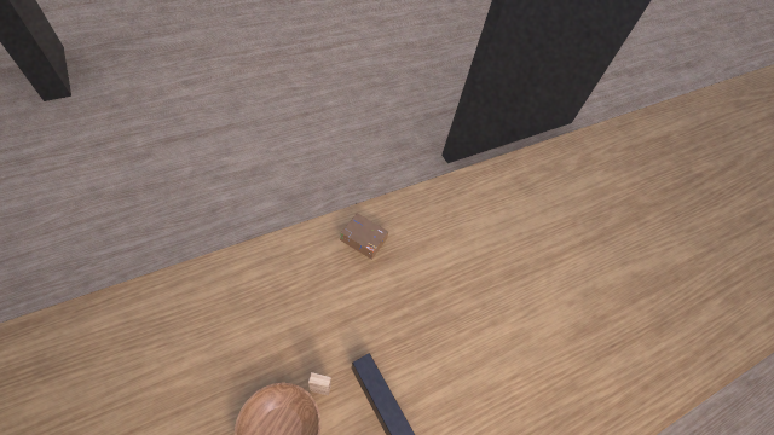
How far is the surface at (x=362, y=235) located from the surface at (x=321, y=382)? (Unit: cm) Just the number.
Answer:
24.0
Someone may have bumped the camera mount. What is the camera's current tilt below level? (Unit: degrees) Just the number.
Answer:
56
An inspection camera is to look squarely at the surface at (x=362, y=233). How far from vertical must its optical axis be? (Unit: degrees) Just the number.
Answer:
0
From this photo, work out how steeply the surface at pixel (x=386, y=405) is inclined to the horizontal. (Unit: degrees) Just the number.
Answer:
0
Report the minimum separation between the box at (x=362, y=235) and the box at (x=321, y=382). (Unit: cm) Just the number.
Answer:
20.3
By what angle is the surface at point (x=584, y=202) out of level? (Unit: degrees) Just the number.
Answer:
0
